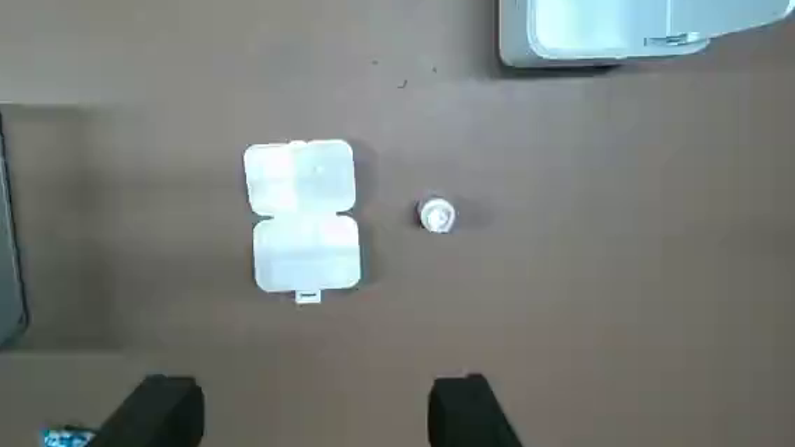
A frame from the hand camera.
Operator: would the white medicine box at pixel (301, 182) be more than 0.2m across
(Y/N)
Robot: N
